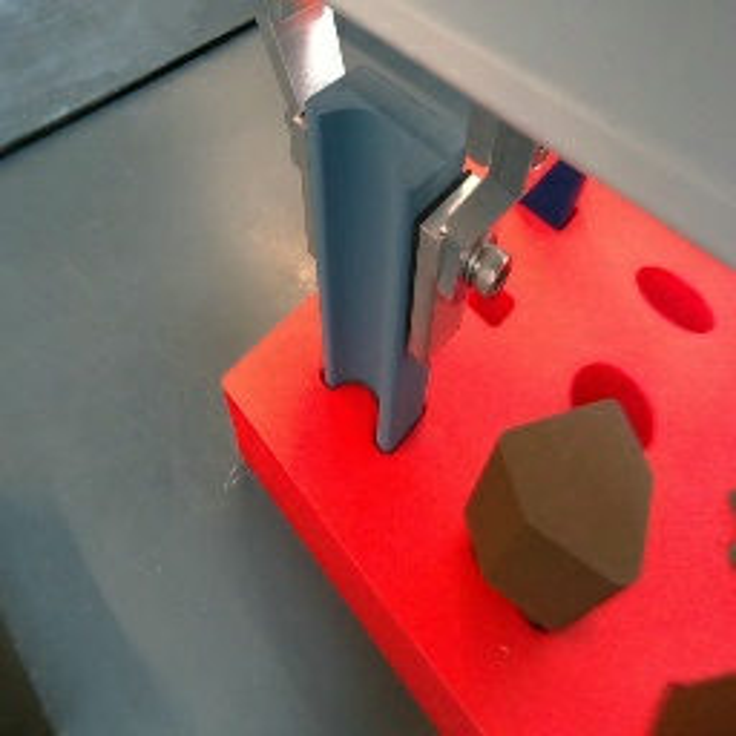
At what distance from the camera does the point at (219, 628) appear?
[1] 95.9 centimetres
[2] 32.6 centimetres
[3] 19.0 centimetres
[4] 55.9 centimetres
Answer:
3
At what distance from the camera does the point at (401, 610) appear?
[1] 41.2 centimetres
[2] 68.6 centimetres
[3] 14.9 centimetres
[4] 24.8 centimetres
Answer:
3
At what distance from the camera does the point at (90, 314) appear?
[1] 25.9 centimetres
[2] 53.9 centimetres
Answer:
1
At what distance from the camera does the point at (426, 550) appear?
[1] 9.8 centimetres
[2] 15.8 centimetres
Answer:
2
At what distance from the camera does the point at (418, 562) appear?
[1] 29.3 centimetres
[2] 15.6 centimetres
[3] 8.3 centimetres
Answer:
2
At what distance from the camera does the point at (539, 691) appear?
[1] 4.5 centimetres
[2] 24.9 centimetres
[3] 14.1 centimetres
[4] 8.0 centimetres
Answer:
3
